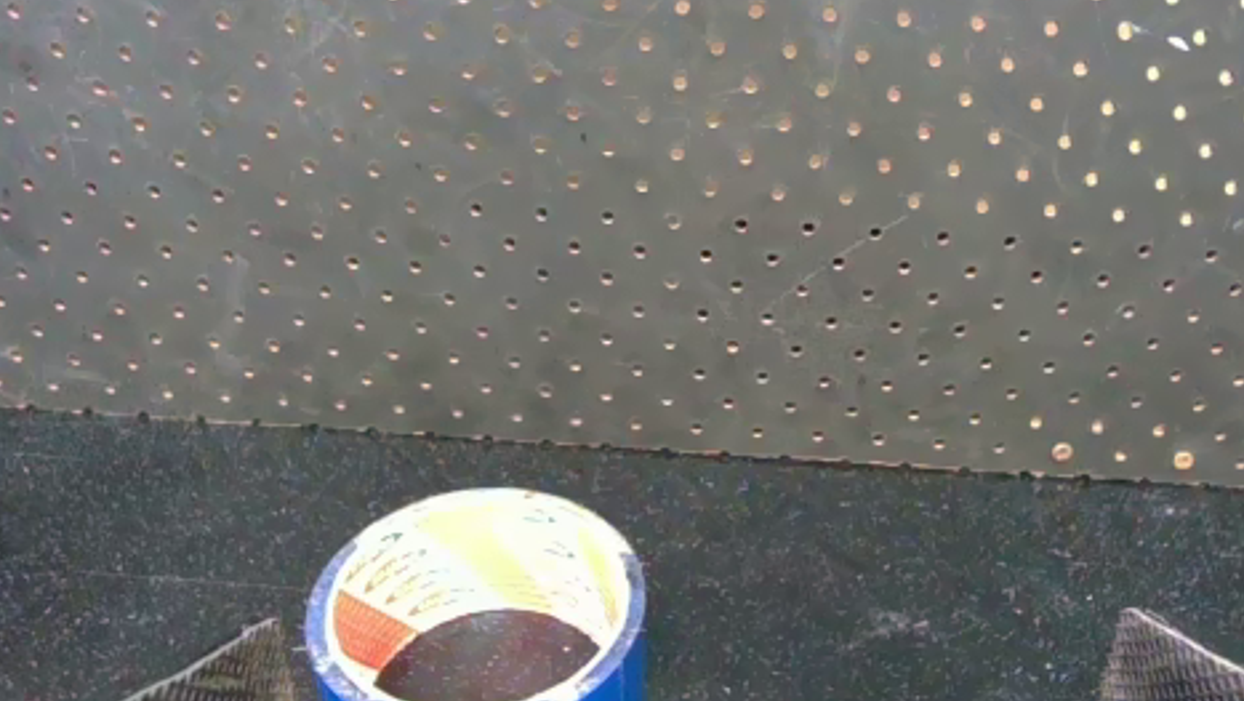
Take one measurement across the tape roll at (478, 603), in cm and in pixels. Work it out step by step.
Physical size ≈ 8.5 cm
Opposite edges: (312, 659), (643, 659)
Size in the image = 643 - 312 = 331 px
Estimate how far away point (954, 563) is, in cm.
32.9
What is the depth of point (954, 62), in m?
0.308
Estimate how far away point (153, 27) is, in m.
0.318
